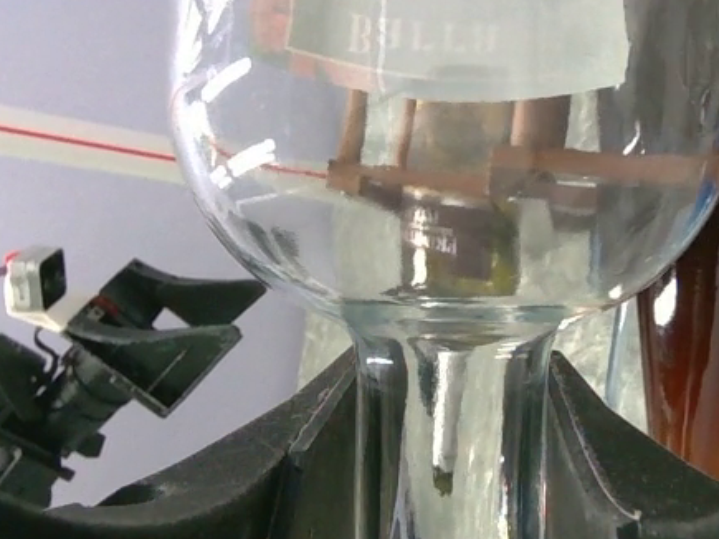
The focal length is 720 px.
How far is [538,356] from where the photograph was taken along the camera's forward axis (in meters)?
0.109

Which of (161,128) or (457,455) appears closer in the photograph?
(457,455)

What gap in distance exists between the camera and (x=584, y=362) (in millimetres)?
496

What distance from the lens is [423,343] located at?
4.13 inches

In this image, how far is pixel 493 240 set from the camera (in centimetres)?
9.3

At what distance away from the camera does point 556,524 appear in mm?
91

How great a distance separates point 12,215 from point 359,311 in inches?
35.97

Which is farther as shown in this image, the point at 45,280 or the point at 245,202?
the point at 45,280

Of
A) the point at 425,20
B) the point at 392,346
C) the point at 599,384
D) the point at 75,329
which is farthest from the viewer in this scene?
the point at 75,329

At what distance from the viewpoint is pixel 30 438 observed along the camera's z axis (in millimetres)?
636

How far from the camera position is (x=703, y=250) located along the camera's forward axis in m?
0.227

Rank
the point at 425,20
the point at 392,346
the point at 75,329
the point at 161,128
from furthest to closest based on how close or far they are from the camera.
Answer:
the point at 161,128 → the point at 75,329 → the point at 392,346 → the point at 425,20

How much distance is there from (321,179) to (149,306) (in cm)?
60.1

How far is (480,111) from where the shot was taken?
8.8 cm

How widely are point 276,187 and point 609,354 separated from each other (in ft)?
1.393

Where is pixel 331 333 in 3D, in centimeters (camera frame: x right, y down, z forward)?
(-3.2, 8.3, 95.6)

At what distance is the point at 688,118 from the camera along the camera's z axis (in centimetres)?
9.3

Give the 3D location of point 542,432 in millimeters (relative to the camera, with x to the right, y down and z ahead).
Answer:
(30, 26, 112)

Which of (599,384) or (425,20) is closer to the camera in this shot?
(425,20)

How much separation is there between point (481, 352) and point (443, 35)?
46 millimetres

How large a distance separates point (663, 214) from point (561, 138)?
0.067 feet

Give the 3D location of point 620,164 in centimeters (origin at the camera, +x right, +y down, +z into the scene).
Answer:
(3.5, -1.4, 9.2)

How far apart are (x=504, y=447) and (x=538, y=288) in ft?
0.092
